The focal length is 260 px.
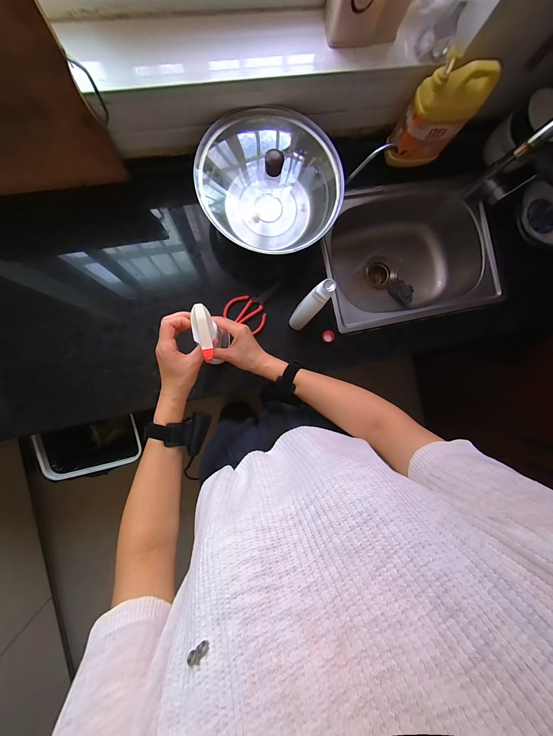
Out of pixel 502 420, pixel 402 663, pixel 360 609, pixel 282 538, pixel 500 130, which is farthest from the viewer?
pixel 502 420

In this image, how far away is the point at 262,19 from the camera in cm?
53.0

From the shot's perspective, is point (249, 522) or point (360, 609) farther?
point (249, 522)

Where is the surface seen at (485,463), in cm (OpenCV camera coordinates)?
(19.5, 8.9, 24.4)

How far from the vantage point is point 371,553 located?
0.183m

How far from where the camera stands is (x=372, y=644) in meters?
0.148

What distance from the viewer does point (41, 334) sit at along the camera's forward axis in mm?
635

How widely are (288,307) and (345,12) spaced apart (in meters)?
0.543

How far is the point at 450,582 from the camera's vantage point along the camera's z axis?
0.508 ft

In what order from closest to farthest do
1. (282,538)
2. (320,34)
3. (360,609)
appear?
(360,609), (282,538), (320,34)

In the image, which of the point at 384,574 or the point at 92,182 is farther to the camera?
the point at 92,182

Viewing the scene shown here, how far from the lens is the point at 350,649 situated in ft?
0.494

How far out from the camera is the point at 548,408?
34.52 inches

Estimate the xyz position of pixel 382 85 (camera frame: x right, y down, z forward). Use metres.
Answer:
(0.239, -0.635, 0.589)

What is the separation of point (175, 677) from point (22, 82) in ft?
2.541

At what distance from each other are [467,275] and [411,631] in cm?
91.9

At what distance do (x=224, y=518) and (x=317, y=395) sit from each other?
0.241 metres

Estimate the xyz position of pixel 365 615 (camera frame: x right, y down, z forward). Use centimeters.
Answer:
(5.4, 15.0, 15.9)

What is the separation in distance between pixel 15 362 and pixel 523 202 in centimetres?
140.3

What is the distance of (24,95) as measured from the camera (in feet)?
1.408

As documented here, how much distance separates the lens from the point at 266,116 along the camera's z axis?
57.5 centimetres

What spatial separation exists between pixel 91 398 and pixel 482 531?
0.757 m

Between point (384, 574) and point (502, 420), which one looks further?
point (502, 420)
